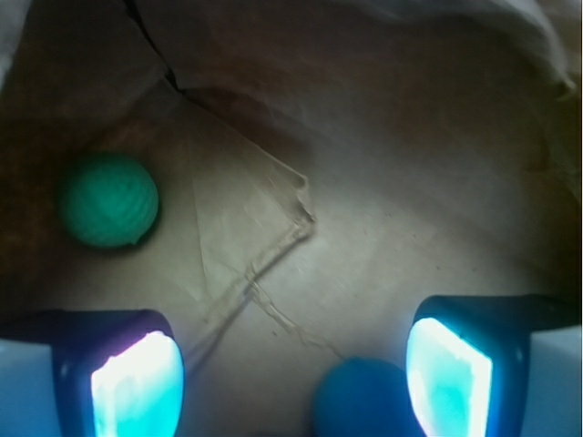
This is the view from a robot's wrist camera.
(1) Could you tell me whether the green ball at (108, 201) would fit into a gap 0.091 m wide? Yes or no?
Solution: Yes
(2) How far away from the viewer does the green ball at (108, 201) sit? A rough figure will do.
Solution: Around 0.11 m
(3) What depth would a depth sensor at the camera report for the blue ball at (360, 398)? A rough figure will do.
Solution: Around 0.12 m
